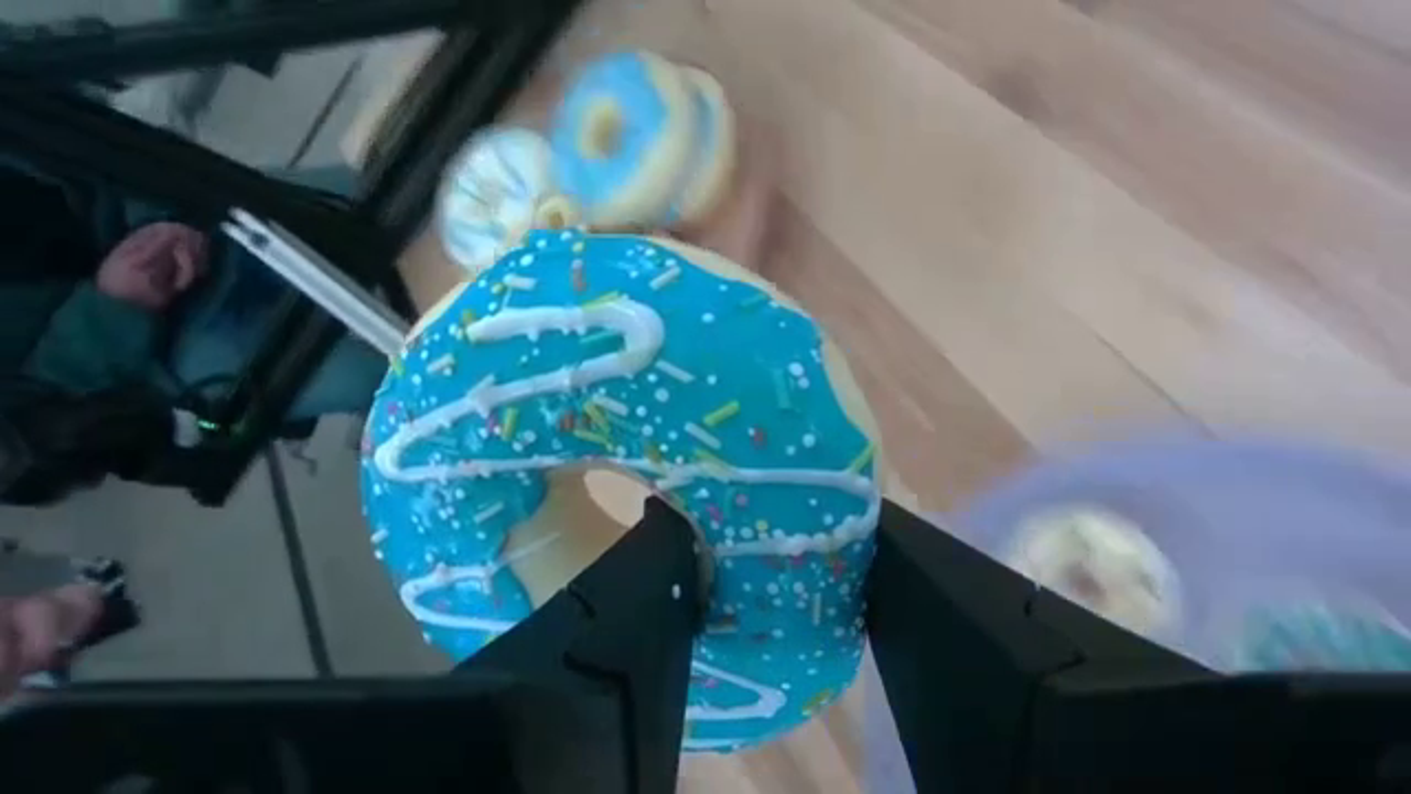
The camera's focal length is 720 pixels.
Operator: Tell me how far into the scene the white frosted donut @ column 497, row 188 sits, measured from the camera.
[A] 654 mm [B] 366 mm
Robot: B
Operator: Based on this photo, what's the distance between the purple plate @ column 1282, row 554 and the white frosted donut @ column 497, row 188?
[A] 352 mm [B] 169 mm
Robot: A
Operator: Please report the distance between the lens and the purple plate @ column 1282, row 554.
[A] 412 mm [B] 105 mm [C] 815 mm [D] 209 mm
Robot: D
